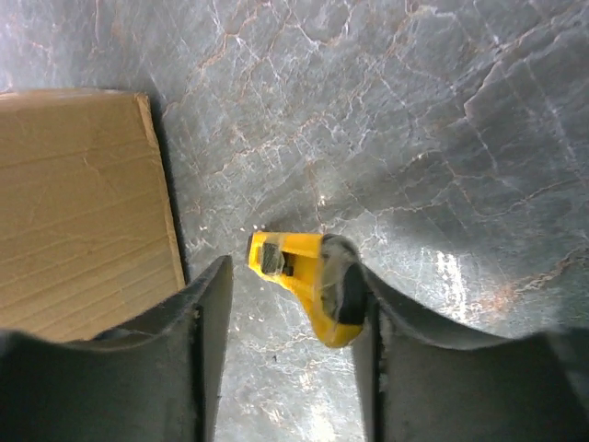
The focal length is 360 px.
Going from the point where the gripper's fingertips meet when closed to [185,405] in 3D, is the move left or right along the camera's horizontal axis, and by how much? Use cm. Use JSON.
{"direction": "left", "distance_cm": 2.2}

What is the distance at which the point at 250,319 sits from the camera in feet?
0.862

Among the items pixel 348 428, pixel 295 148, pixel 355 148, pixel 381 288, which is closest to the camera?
pixel 381 288

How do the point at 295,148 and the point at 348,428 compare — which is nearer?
the point at 295,148

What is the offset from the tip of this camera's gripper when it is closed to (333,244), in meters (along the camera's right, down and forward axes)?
(0.016, -0.010, -0.025)

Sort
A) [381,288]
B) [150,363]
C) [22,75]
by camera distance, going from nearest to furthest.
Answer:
1. [150,363]
2. [381,288]
3. [22,75]

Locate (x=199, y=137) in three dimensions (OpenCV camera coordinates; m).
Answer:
(-0.060, -0.054, 0.230)

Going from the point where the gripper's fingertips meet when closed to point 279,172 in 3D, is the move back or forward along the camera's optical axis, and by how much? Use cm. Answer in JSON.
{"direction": "forward", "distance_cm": 4.6}

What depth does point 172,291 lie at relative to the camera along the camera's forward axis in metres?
0.289

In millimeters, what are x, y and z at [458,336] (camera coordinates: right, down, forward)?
(32, 22, 70)

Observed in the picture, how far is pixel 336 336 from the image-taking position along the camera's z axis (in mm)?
114

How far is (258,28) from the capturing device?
0.172m

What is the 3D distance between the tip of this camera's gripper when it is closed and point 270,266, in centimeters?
1.6

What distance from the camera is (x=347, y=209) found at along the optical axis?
17.4cm

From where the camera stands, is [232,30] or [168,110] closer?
[232,30]

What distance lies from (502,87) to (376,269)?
0.305 ft

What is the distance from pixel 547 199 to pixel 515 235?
0.054ft

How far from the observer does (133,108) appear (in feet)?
0.755

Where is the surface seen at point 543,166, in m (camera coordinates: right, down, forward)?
(0.082, -0.018, 0.117)

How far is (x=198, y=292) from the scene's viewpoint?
10.4cm

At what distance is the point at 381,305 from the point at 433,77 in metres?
0.087

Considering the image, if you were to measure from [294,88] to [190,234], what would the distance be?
0.152m

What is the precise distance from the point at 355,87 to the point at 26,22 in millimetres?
373

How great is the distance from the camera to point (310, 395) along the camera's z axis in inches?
9.70

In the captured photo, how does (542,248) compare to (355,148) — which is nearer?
(542,248)

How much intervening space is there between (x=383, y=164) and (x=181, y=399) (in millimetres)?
117

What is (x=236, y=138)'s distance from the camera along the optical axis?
208 millimetres
